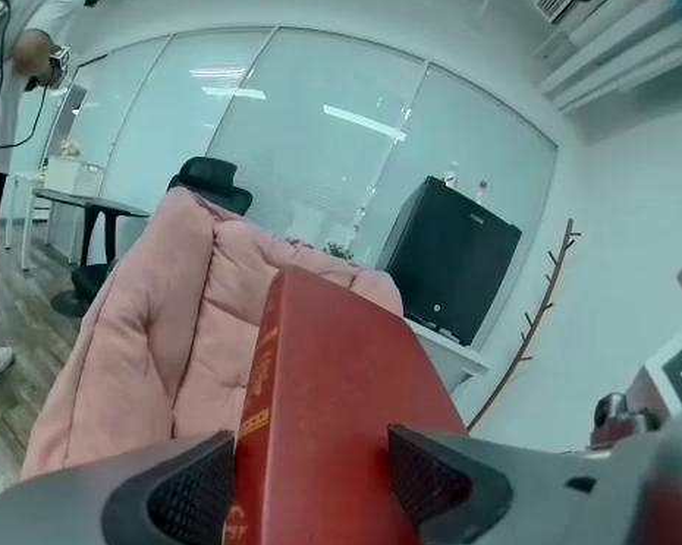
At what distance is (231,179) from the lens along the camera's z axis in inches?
40.63

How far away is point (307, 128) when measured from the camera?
1267 mm

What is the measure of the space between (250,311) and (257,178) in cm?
111.5

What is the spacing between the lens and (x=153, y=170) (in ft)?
4.19

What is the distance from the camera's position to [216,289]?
0.41m

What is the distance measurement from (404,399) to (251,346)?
0.40 meters

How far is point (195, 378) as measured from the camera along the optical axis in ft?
1.06

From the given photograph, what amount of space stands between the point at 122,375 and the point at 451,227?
902mm

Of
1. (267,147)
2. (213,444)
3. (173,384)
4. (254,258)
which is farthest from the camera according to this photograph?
(267,147)

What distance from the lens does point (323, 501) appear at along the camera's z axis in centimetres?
5.2

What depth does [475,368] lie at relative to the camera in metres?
0.71

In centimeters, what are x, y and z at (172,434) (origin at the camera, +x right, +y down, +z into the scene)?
(-28.9, 27.0, 24.8)

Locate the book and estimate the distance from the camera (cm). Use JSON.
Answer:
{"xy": [329, 437], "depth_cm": 7.6}

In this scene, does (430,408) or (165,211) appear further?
(165,211)

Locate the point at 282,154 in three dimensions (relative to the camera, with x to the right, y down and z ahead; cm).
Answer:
(-33.2, -72.4, 127.4)

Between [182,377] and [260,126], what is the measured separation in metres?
1.49

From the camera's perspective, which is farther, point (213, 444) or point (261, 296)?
point (261, 296)

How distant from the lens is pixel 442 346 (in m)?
0.70
